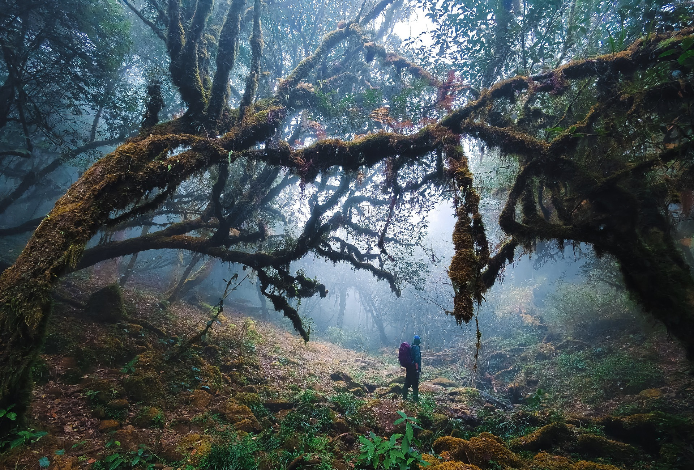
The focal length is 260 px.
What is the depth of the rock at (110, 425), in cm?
418.8
